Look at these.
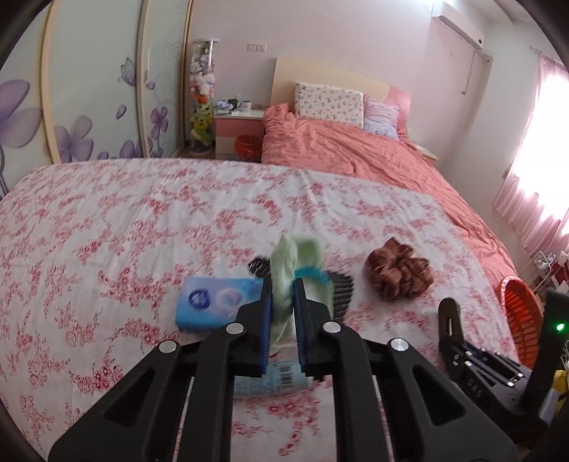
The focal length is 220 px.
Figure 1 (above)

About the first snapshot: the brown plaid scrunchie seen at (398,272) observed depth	0.21 m
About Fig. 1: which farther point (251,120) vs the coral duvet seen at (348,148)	point (251,120)
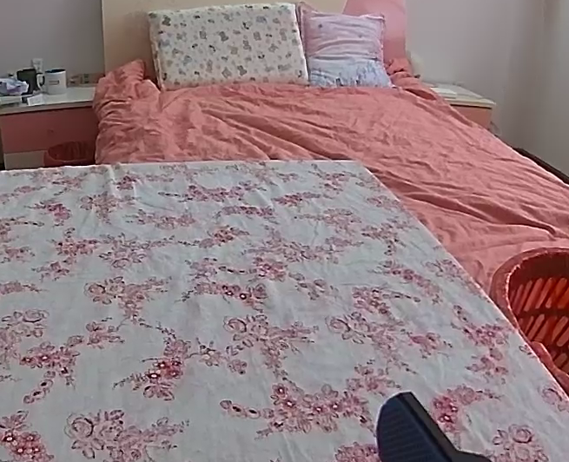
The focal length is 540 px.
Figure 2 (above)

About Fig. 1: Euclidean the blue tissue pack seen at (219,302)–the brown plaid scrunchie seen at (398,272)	0.18 m
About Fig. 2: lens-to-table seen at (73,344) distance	0.35 m
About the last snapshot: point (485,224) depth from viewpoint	1.25 m
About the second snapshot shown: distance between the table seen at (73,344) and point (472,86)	3.14 m
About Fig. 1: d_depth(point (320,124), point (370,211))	1.30 m
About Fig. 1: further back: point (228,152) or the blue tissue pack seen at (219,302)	point (228,152)
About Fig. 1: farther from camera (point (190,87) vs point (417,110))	point (417,110)
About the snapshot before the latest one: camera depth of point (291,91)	1.74 m
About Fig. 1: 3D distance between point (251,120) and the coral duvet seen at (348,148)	0.87 m
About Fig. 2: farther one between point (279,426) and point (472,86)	point (472,86)
